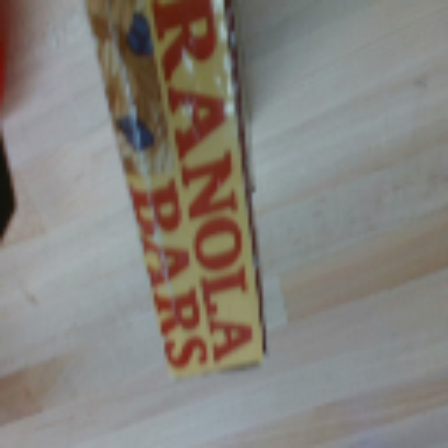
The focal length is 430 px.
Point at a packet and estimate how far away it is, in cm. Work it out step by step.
Pixel: (183, 194)
Opposite edges: (132, 188), (250, 175)
Apparent span = √((250 - 132)² + (188 - 175)²) = 119 px
Actual span ≈ 3.4 cm
Distance from the camera = focal length × actual span / apparent span = 430 × 3.4 / 119 = 12.3 cm
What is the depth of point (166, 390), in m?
0.33
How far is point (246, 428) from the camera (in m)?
0.35
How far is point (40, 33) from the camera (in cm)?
23.2
